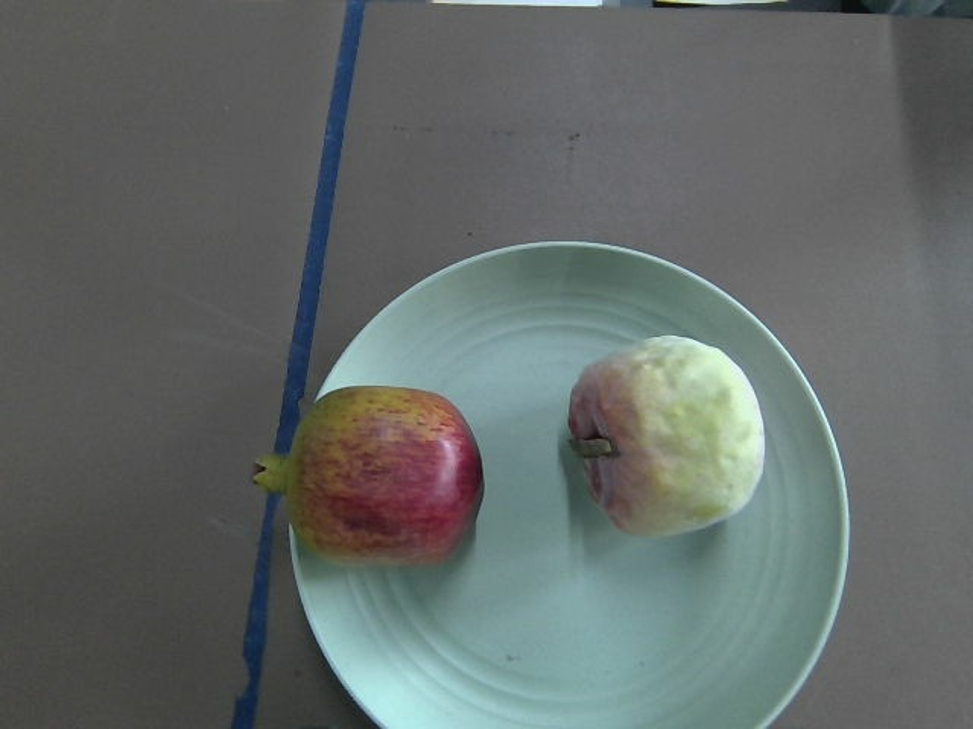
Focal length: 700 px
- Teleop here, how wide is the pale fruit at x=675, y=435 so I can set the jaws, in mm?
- 71 mm
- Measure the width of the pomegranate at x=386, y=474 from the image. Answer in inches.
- 3.6 in
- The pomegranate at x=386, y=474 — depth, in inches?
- 9.9 in
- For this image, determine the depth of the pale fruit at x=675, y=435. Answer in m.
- 0.251 m
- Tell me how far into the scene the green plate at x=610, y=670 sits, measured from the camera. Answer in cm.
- 29.5 cm
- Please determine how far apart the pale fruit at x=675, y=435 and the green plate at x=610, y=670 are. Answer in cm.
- 11.3 cm
